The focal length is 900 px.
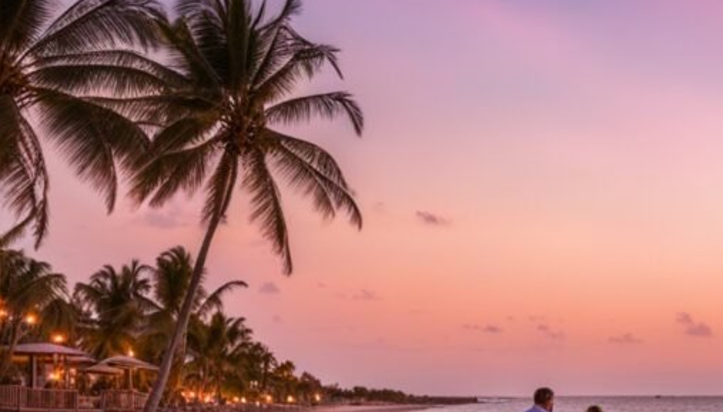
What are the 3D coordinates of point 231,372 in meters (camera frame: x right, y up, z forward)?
(-8.97, -11.76, 64.43)

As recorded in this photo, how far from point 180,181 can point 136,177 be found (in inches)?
37.0

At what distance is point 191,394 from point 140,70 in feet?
142

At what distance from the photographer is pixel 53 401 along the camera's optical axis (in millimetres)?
26163

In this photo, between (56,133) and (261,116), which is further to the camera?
(261,116)

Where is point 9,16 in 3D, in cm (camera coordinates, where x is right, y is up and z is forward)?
(-553, 298, 1553)

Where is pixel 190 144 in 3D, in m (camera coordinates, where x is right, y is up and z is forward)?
(-3.79, 1.34, 21.24)

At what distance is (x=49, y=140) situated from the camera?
16458 mm

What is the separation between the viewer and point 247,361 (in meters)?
72.3

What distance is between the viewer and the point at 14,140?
14976 mm

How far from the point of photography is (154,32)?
17.1 metres

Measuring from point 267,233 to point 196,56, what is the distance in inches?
162

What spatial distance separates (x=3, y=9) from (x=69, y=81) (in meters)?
1.60

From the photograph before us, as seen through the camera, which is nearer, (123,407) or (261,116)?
(261,116)

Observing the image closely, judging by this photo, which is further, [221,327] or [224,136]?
[221,327]

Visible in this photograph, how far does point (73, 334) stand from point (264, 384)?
3488 cm

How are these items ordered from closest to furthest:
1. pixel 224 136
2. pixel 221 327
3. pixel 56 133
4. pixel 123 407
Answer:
pixel 56 133 → pixel 224 136 → pixel 123 407 → pixel 221 327

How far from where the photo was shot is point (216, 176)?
67.7ft

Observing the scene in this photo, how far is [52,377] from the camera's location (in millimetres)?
38123

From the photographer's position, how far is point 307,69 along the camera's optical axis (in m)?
20.6

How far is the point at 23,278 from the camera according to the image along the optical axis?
3969cm

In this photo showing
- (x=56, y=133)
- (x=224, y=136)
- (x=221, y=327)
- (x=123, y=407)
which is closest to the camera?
(x=56, y=133)

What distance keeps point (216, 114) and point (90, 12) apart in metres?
4.21
